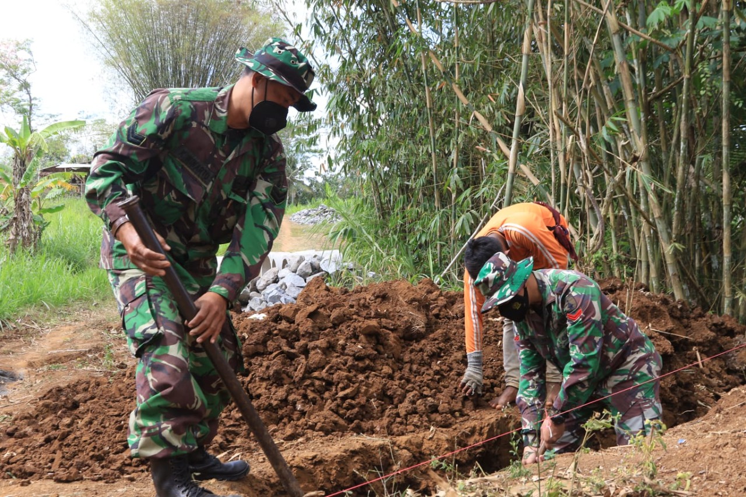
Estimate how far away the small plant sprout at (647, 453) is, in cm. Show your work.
Edges: (660, 420), (641, 473)
Actual size ≈ 17.0 cm
Size in the image = √((660 − 641)² + (473 − 420)²) = 56 px
Focal length ≈ 640 px
Depth = focal length × actual size ÷ size in the image = 640 × 17.0 ÷ 56 = 194.3 cm
